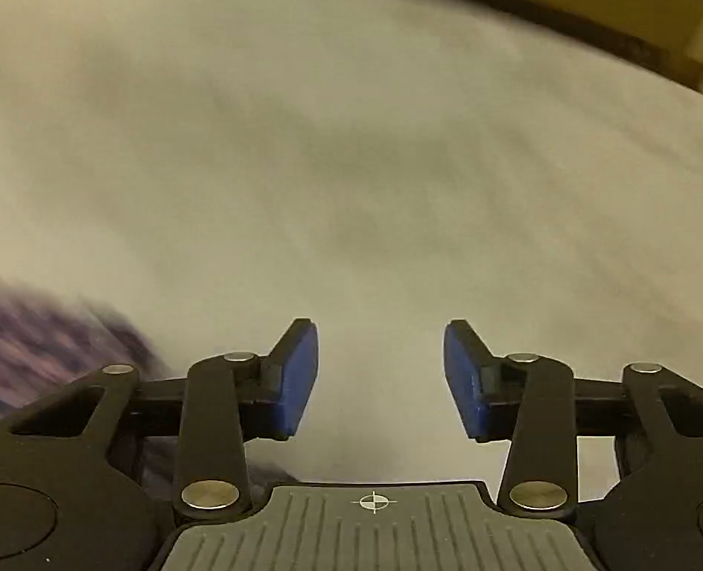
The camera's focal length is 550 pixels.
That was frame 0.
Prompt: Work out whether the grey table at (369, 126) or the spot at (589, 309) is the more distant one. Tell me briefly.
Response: The grey table at (369, 126).

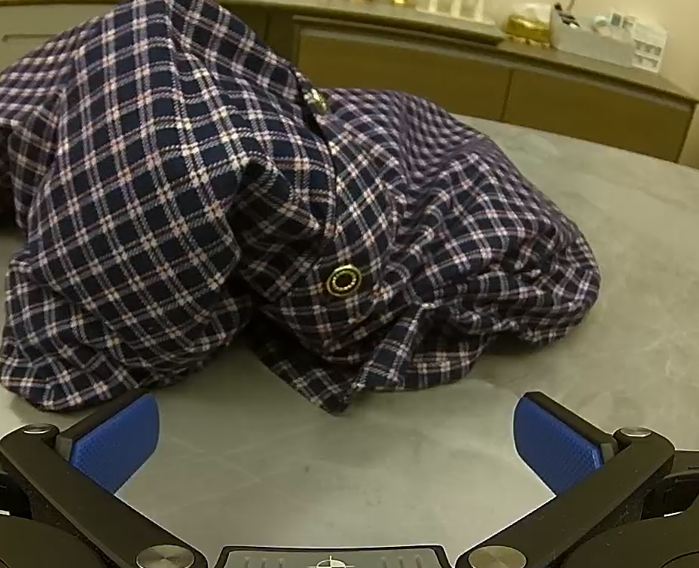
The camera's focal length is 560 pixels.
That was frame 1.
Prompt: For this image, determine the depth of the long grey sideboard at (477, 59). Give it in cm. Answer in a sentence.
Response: The camera is 140.0 centimetres from the long grey sideboard at (477, 59).

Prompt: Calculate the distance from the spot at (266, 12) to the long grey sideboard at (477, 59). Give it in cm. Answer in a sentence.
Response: I'd say 59.4 centimetres.

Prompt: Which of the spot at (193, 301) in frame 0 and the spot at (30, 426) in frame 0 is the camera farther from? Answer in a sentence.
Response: I think the spot at (193, 301) in frame 0.

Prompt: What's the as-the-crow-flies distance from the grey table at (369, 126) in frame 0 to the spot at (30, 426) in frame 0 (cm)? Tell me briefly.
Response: About 26.4 centimetres.

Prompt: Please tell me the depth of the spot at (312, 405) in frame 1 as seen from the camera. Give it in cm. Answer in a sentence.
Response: It's roughly 25.0 centimetres from the lens.

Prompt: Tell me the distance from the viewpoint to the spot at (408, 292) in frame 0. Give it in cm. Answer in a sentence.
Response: That's 23.7 centimetres.

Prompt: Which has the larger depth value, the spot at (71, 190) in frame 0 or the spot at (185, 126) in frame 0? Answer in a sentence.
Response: The spot at (185, 126) in frame 0 is deeper.

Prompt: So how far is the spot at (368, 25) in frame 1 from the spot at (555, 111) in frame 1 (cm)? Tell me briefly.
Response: Roughly 56.0 centimetres in a straight line.

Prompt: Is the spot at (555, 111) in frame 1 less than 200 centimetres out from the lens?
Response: Yes.

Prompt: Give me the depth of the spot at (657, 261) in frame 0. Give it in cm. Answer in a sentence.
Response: I'd say 27.0 centimetres.

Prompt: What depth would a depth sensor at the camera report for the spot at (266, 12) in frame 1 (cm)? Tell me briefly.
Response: 145.4 centimetres, roughly.

